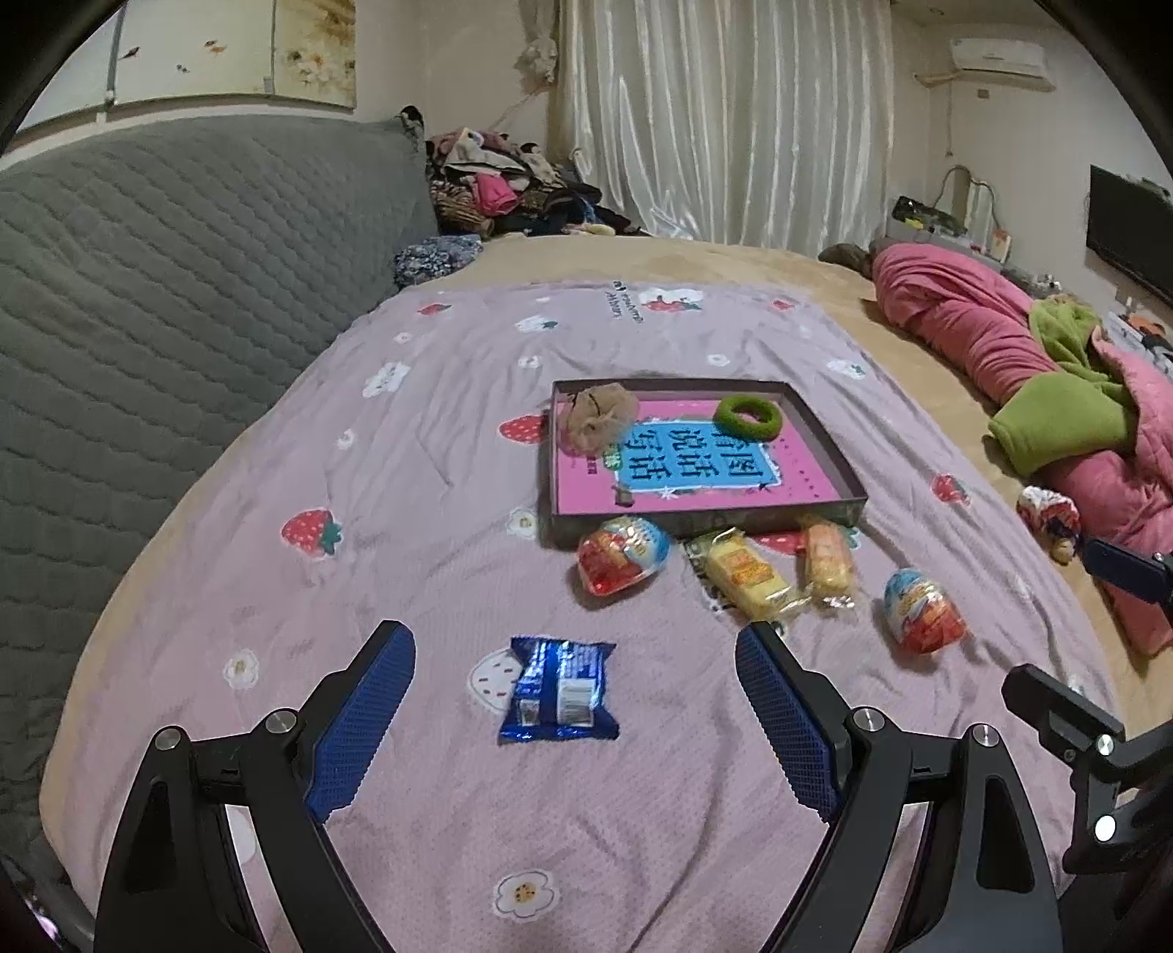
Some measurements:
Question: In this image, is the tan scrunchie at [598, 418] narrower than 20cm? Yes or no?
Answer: Yes.

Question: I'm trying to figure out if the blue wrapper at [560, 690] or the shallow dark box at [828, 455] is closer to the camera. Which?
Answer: The blue wrapper.

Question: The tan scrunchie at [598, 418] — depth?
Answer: 47cm.

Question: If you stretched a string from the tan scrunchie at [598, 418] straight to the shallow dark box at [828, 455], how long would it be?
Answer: 26cm.

